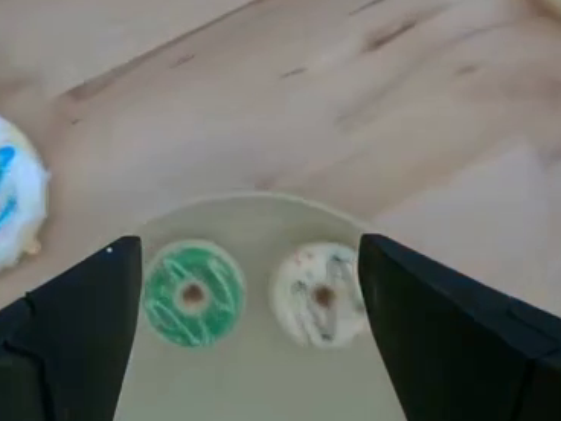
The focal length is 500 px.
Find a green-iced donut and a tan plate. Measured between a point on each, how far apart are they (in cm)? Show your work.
Green-iced donut: at (194, 299), depth ≈ 22.9 cm
Tan plate: at (255, 389), depth ≈ 23.8 cm
Difference in the image plane ≈ 5.5 cm
Depth difference = 23.8 − 22.9 = 0.9 cm
Total distance = √(difference in the image plane² + depth difference²) = √(5.5² + 0.9²) = 5.6 cm
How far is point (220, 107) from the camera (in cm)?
25.9
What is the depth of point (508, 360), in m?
0.061
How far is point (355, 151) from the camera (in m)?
0.258
